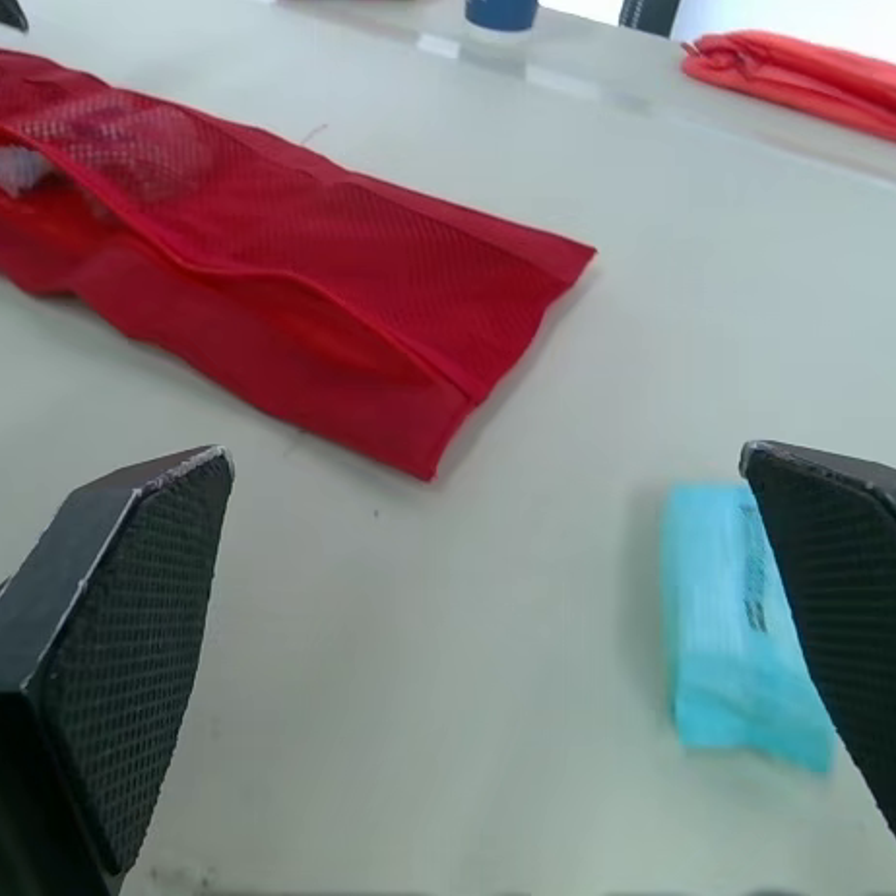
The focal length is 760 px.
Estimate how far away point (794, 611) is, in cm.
9.0
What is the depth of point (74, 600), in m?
0.06
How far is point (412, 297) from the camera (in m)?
0.32
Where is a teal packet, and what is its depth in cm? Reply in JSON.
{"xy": [741, 687], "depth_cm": 19.6}
